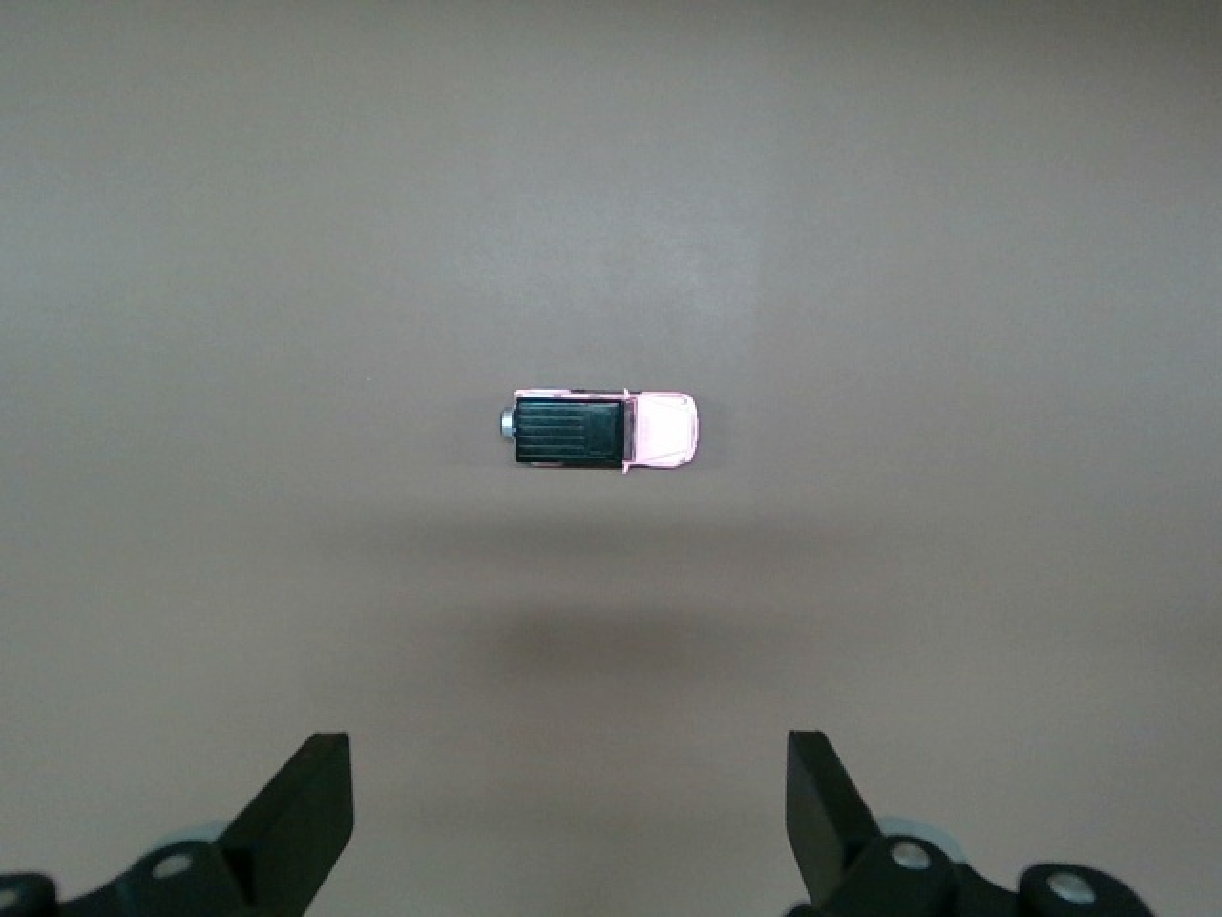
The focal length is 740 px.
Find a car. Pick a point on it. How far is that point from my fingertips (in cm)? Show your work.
Where the fingertips would meet: pixel (570, 746), depth ≈ 16.4 cm
Car: pixel (562, 428), depth ≈ 47.9 cm
Ahead = object depth − fingertip depth = 47.9 − 16.4 = 31.5 cm
Right of the fingertips ≈ -2.5 cm
Down from the fingertips ≈ -8.7 cm
Straight-line distance = √(ahead² + right² + down²) = √(31.5² + (-2.5)² + (-8.7)²) = 32.8 cm
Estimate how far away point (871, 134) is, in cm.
50.2
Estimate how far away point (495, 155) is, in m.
0.506
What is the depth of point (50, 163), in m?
0.507
